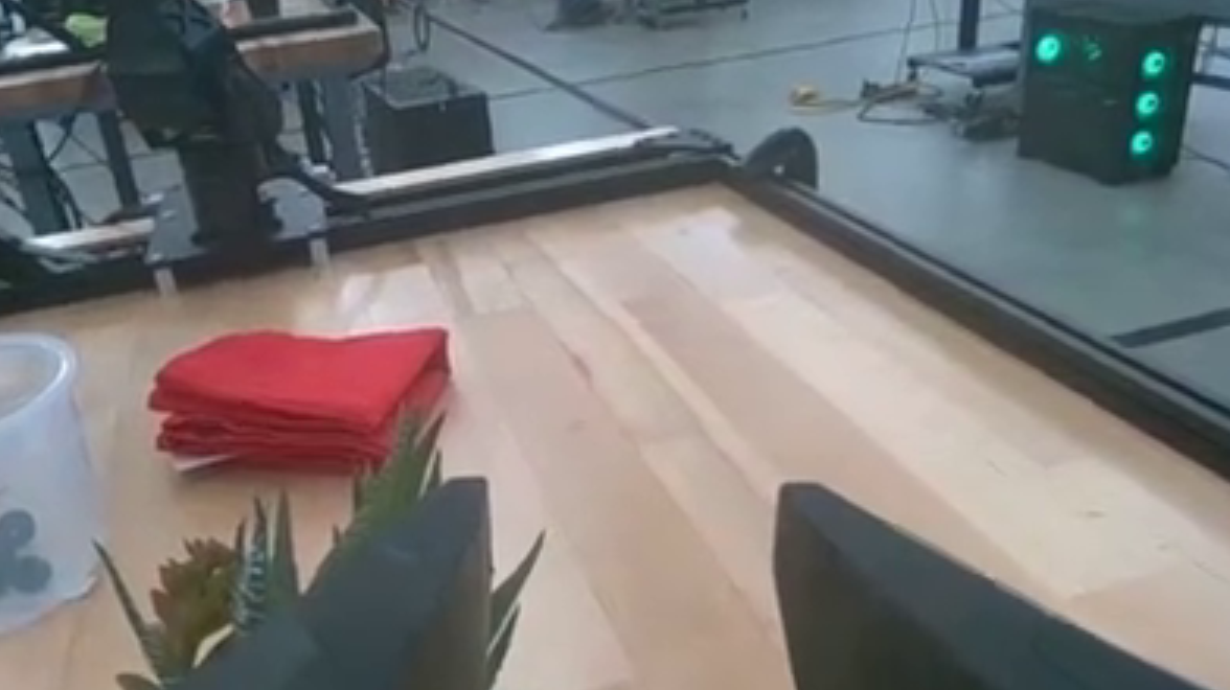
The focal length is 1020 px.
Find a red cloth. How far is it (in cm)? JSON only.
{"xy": [274, 399], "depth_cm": 47.4}
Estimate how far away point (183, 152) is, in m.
0.716
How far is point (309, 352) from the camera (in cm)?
52.9
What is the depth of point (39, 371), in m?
0.410
